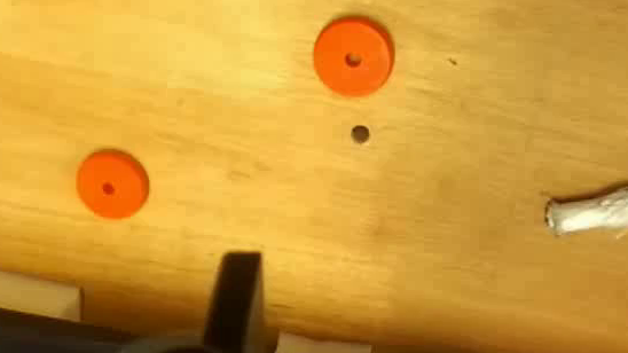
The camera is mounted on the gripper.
Please compute the straight-line distance between the surface at [334, 250] and the surface at [16, 151]. -> 7.0 inches
Find the depth of the surface at [72, 327]. -> 17.0 inches
Between the surface at [572, 151] and the surface at [72, 327], how far is it? -> 10.4 inches
What is the depth value of the surface at [16, 151]? -> 17.8 inches
